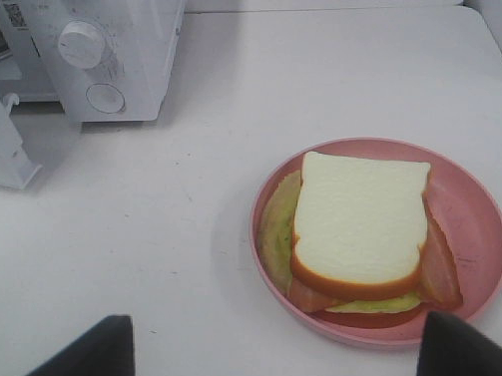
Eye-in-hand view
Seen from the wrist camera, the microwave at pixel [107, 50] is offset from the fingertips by 14.5 cm left.
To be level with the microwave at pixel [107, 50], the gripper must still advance 38.2 cm.
